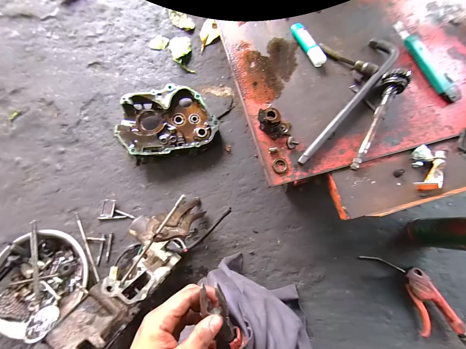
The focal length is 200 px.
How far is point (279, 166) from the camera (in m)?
0.351
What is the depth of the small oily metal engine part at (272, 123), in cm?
35.6
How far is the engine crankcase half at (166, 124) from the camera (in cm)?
52.3
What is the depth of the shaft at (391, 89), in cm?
35.2
